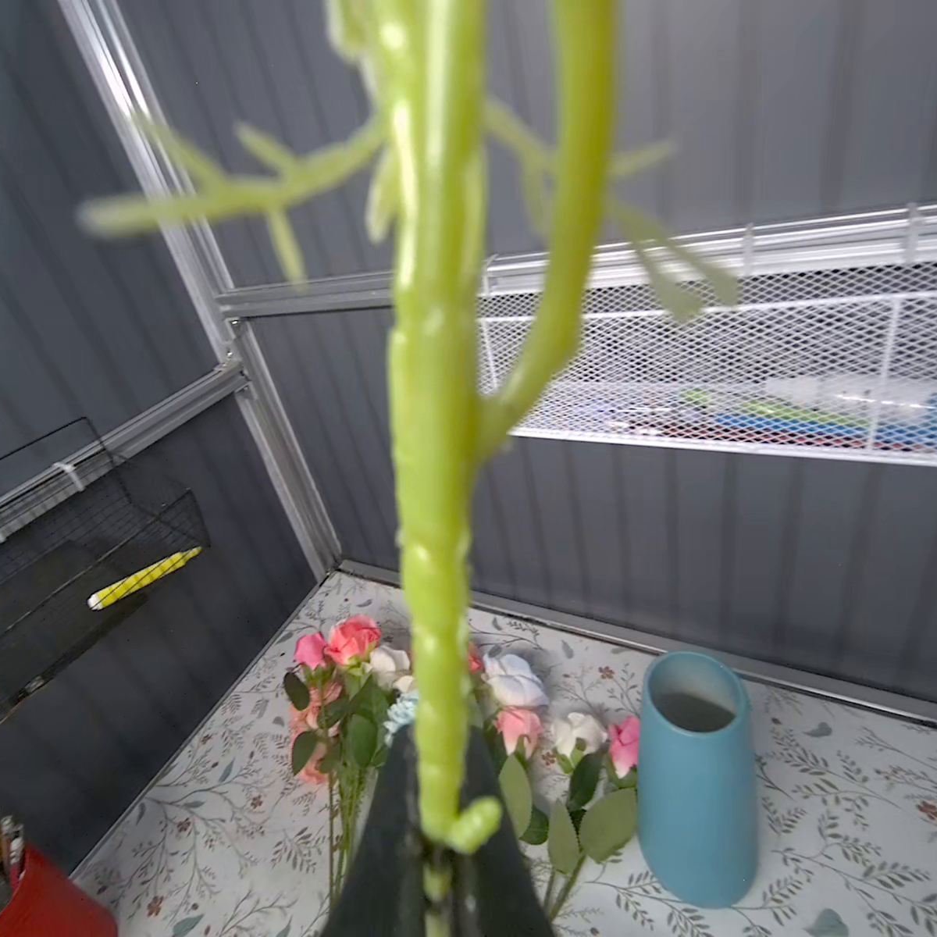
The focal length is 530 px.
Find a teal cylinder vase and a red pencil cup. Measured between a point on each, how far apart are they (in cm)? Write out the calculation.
Teal cylinder vase: at (695, 782), depth ~ 37.8 cm
Red pencil cup: at (49, 892), depth ~ 48.8 cm
Offset in the image plane ~ 56.9 cm
Depth offset = 48.8 - 37.8 = 11.0 cm
Distance = sqrt(offset in the image plane**2 + depth offset**2) = sqrt(56.9**2 + 11.0**2) = 58.0 cm
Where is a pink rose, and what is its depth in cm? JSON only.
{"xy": [356, 635], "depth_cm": 67.2}
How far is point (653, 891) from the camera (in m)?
0.47
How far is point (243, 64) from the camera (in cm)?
56.4
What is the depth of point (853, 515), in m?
0.50
